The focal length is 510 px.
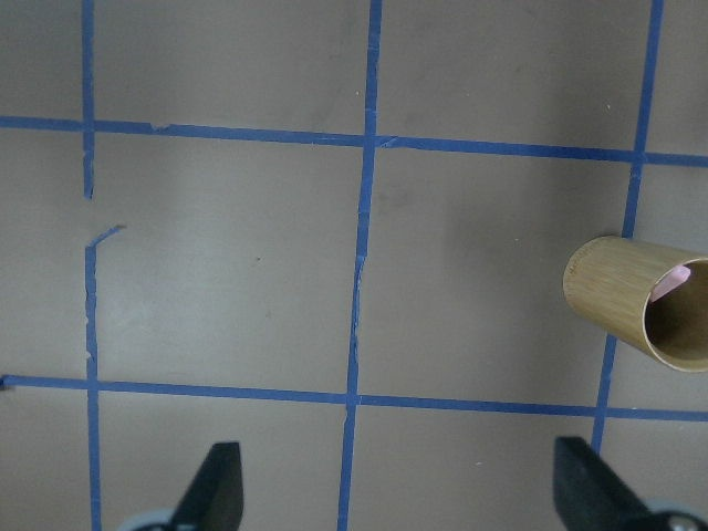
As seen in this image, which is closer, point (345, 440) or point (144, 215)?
point (144, 215)

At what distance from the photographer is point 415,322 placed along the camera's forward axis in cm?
47.5

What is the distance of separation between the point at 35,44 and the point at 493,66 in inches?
15.40

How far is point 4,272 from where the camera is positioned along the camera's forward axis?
0.465 m

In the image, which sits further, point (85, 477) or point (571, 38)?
point (85, 477)

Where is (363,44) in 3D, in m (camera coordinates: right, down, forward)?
(0.002, -0.185, 0.434)

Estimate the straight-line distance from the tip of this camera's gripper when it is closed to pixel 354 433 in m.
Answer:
0.349

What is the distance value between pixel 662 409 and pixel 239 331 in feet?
1.347

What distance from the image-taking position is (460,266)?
0.466m

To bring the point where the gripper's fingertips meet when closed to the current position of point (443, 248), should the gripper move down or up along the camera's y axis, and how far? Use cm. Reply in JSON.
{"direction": "up", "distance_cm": 7.3}

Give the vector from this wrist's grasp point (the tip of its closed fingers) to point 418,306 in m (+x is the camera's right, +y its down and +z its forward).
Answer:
(0.043, -0.019, 0.313)

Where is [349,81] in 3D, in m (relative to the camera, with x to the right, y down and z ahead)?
(-0.010, -0.155, 0.439)

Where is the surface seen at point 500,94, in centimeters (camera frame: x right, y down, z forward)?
(12.1, -14.5, 44.2)

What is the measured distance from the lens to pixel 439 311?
473 mm

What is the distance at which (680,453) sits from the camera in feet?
1.633

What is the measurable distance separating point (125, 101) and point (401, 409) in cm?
37.3

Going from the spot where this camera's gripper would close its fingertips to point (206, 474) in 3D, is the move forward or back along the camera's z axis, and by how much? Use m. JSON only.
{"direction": "back", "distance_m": 0.035}

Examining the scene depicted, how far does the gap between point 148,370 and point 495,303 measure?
33.0cm

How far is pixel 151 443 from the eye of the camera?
493 mm

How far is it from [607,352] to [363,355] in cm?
23.0

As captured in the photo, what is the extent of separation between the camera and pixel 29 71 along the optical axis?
1.431 feet

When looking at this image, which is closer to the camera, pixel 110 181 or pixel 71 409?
pixel 110 181

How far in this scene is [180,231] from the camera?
0.459m

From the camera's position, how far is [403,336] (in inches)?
18.77

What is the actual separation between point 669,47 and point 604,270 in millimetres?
207
